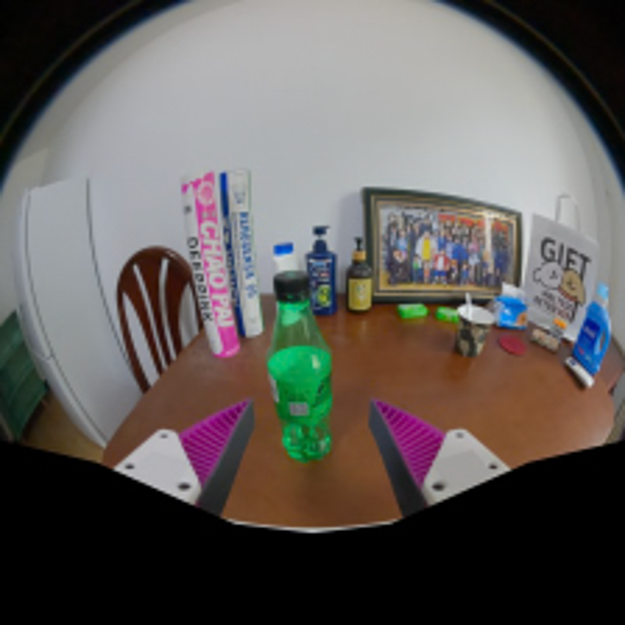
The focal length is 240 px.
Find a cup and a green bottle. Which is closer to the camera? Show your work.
Cup: at (472, 327), depth ≈ 42.8 cm
Green bottle: at (297, 358), depth ≈ 21.3 cm
Depths: 21.3 < 42.8
Closer: green bottle
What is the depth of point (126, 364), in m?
1.063
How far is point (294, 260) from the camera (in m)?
0.604
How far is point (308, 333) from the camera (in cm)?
21.4
